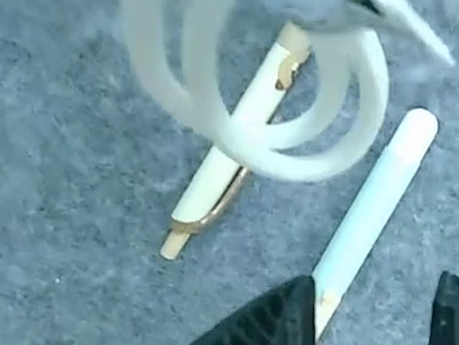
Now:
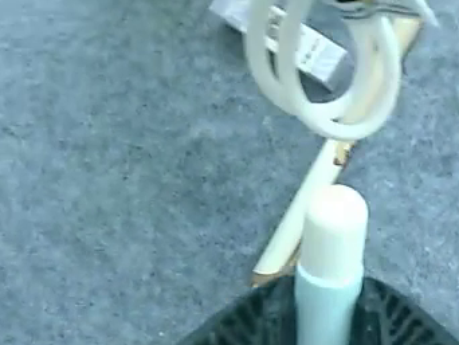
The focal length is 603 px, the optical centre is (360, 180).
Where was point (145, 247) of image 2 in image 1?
[30, 175]
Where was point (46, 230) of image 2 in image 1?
out of view
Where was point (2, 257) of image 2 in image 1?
out of view
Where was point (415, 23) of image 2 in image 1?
out of view
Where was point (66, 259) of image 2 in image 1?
out of view
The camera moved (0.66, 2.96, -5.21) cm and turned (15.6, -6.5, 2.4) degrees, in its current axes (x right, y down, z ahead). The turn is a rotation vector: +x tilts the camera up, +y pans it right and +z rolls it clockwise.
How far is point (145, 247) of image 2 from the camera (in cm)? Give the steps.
Match in image 1: (30, 175)
Lens distortion: small
Corrected for the turn = (30, 175) rotated by (-15.6, 6.5, -2.4) degrees = (107, 351)
Shift in y = 351 - 247 = 104 px
Pixels from centre = 351 - 180 = 171 px
Depth = (focal length · move down - pixels from centre · move ahead) / shift = (603 · 2.96 - 171 · (-5.21)) / 104 = (1784.88 - (-890.91)) / 104 = 2675.79 / 104 = 25.7 cm
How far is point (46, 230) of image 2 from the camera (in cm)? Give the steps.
Match in image 1: out of view, so can't triangulate
Estimated depth ≈ 26.5 cm
